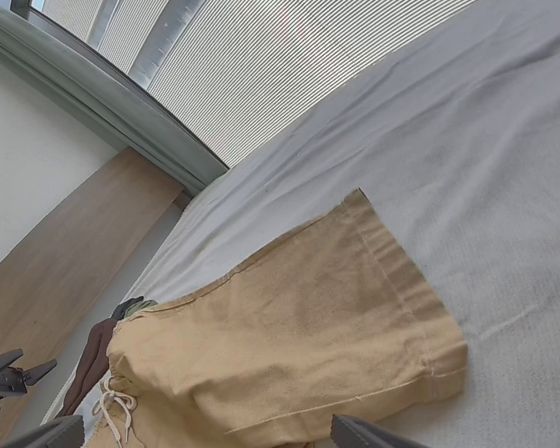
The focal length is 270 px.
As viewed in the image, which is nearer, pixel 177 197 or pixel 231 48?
pixel 231 48

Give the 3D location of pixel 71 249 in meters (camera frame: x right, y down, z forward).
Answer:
(-0.811, 0.067, 0.842)

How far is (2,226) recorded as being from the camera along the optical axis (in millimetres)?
700

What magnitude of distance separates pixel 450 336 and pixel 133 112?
4.535 ft

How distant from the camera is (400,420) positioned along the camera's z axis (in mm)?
113

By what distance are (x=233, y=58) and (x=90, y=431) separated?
1.31 m

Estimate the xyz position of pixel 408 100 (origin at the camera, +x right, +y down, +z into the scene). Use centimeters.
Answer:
(21.2, -20.3, 42.5)

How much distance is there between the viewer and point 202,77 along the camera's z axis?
1.13m

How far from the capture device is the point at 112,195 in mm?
1083

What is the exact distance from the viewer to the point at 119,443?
0.22 metres

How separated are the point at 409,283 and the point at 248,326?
0.540 feet

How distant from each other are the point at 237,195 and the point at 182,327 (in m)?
0.45

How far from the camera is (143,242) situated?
113.7 cm

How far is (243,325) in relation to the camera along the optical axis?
0.27 meters

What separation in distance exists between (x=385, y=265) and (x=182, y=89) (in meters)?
1.28

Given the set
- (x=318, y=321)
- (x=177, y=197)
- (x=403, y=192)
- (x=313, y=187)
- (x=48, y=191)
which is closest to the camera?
(x=318, y=321)

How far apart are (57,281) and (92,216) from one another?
0.34m

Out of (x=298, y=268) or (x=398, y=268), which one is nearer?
(x=398, y=268)

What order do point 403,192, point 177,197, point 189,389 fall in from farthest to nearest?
1. point 177,197
2. point 403,192
3. point 189,389

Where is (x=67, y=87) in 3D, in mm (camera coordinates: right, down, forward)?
(-991, -762, 1031)

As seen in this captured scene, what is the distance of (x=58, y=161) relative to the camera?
1.01 metres

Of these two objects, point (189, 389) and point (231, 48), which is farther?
point (231, 48)

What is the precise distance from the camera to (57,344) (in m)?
0.64
